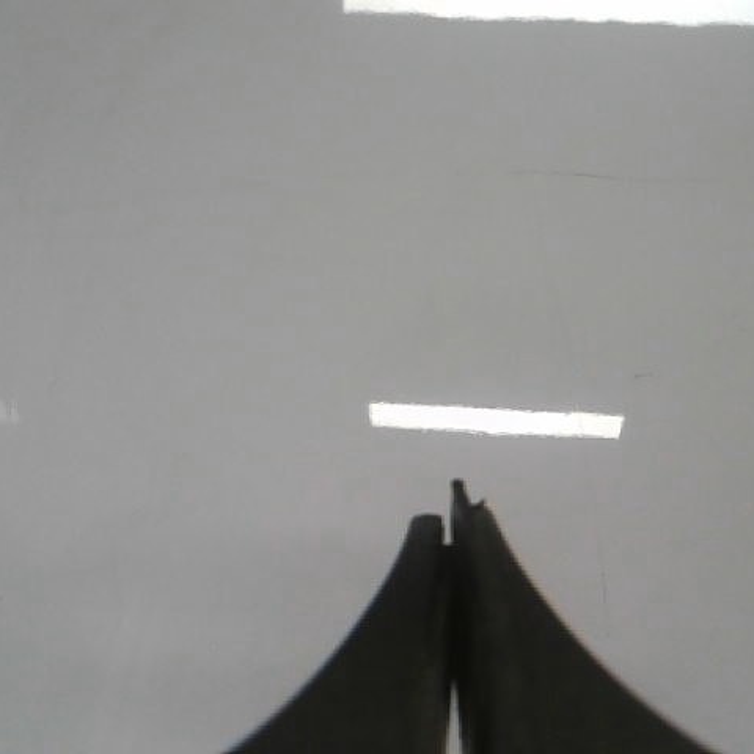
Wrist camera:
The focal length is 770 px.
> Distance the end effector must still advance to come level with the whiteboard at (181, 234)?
27.0 cm
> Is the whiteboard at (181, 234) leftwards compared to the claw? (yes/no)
yes
